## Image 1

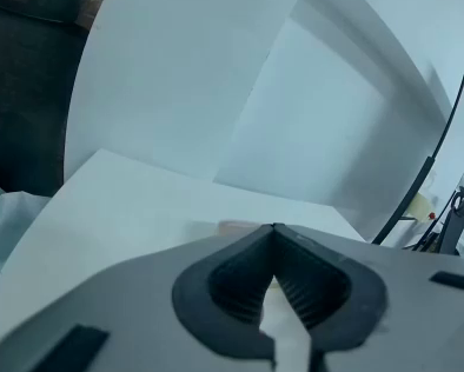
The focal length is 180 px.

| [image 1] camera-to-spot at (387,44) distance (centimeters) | 38.4 |
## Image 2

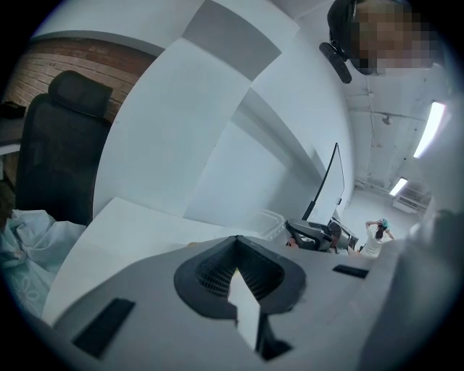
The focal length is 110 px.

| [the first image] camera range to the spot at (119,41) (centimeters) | 27.6 |
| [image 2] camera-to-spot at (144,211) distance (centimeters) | 34.5 |
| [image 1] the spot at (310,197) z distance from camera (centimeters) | 84.9 |
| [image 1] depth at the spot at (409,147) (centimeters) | 81.7 |
